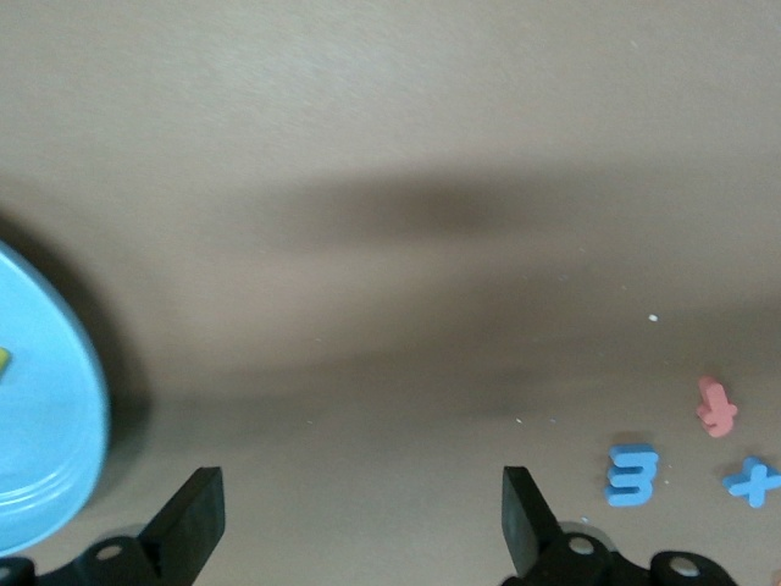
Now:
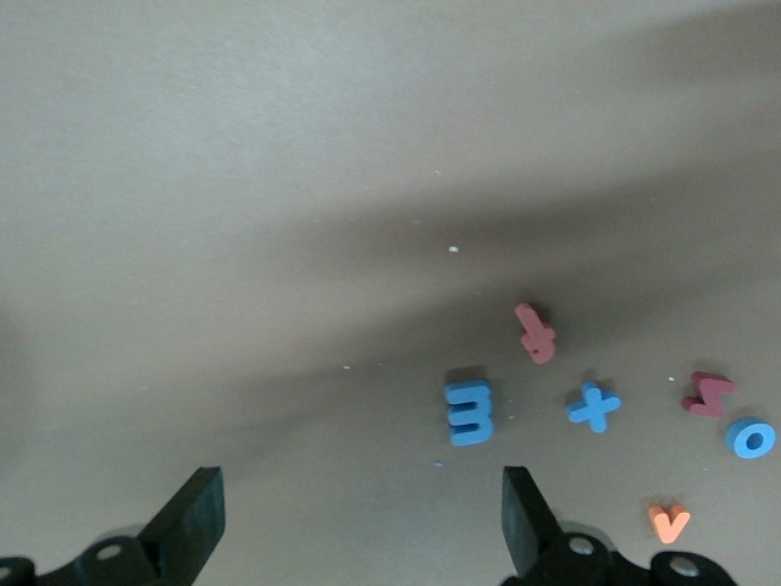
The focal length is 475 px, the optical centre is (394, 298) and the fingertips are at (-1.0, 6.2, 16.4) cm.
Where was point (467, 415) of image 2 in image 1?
[631, 478]
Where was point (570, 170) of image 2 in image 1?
out of view
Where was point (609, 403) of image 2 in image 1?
[772, 481]
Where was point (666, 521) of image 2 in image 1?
out of view
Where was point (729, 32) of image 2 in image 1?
out of view
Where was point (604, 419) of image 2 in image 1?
[763, 495]
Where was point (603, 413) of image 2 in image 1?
[764, 489]
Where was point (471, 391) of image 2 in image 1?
[640, 456]
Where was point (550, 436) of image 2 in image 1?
[706, 505]
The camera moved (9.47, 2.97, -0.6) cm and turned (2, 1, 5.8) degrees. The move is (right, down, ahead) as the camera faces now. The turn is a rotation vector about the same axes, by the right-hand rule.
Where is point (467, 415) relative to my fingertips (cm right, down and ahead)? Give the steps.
Same point in image 1: (631, 478)
Lens distortion: small
With the camera's turn undone = (631, 478) rotated by (-2, -1, -5.8) degrees = (642, 471)
Shift in x = 642 − 467 = 175 px
Pixels from centre = 642 − 394 = 248 px
Depth = (focal length × move right − pixels from centre × move ahead) ÷ shift = (475 × 9.47 − 248 × (-0.6)) ÷ 175 = (4498.25 − (-148.8)) ÷ 175 = 4647.05 ÷ 175 = 26.6 cm
Right of the camera = (x − centre x) × depth ÷ focal length = (467 − 394) × 26.6 ÷ 475 = 4.1 cm
Down from the camera = (y − centre y) × depth ÷ focal length = (415 − 298) × 26.6 ÷ 475 = 6.6 cm
Offset = (right, down, depth) − fingertips = (4.1, 6.6, 26.6) − (-1.0, 6.2, 16.4) = (5.1, 0.4, 10.2) cm
Would the fingertips close on that exact spot? no
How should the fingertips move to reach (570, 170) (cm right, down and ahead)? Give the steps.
Same point in image 1: out of view, so can't triangulate
Depth ≈ 23.2 cm
Right of the camera = (x − centre x) × depth ÷ focal length = (570 − 394) × 23.2 ÷ 475 = 8.6 cm
Down from the camera = (y − centre y) × depth ÷ focal length = (170 − 298) × 23.2 ÷ 475 = -6.3 cm
Offset = (right, down, depth) − fingertips = (8.6, -6.3, 23.2) − (-1.0, 6.2, 16.4) = (9.6, -12.5, 6.8) cm
Would the fingertips close on that exact spot? no
